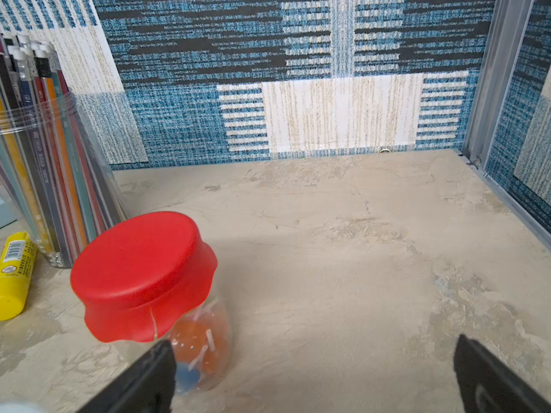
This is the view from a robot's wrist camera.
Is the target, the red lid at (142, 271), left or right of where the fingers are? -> Hmm, left.
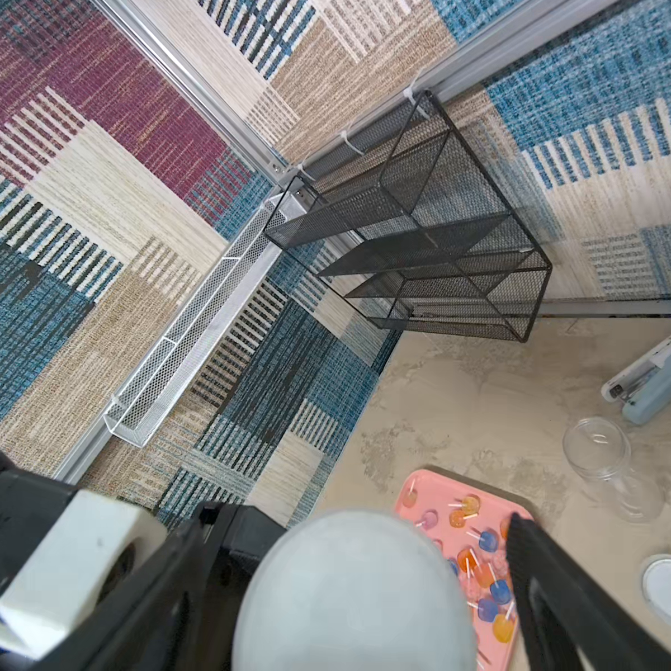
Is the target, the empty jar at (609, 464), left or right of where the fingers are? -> Hmm, right.
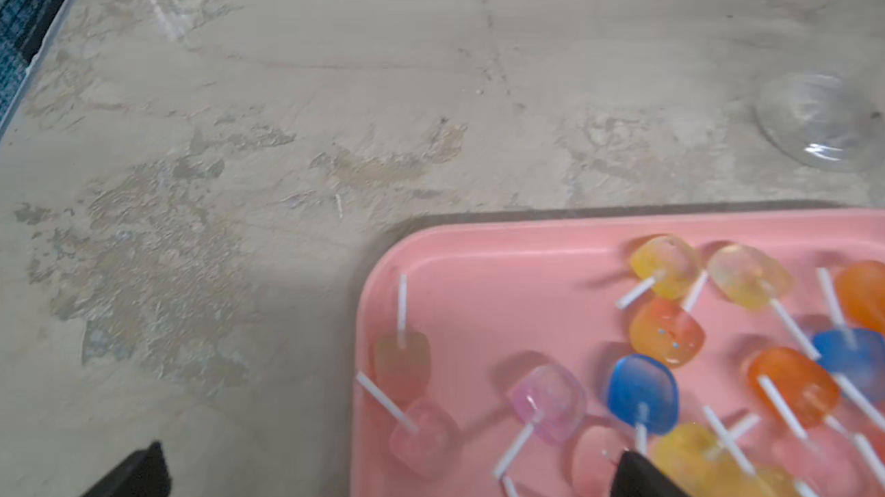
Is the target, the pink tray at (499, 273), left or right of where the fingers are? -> Hmm, right.
